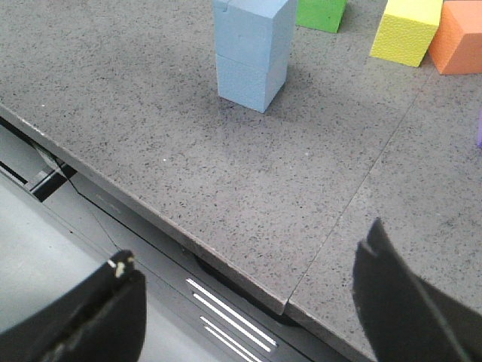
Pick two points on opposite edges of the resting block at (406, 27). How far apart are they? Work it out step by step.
Real size ~ 6.1 cm
Endpoints: (381, 19), (433, 36)
Apparent size = sqrt((433 - 381)**2 + (36 - 19)**2) = 55 px
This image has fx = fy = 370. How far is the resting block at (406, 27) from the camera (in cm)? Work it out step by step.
Depth = focal length * real size / apparent size = 370 * 6.1 / 55 = 41.0 cm
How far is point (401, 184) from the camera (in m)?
0.37
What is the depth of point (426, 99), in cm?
43.1
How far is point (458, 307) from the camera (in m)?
0.08
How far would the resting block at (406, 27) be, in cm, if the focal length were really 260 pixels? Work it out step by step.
Depth = focal length * real size / apparent size = 260 * 6.1 / 55 = 28.8 cm
